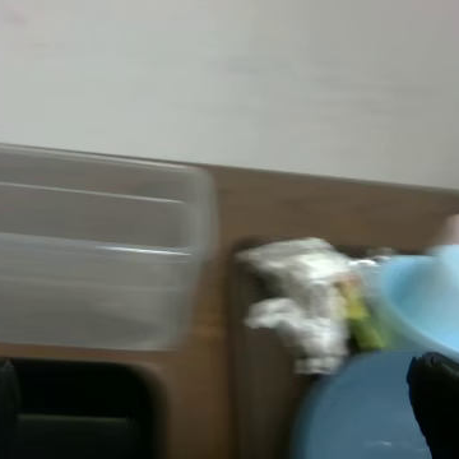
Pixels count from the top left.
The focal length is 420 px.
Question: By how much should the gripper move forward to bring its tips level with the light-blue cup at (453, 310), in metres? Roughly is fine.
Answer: 0.17 m

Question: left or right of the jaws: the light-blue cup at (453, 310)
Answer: Right

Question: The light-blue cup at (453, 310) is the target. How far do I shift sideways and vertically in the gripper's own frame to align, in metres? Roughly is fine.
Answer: Right: 0.17 m and down: 0.11 m

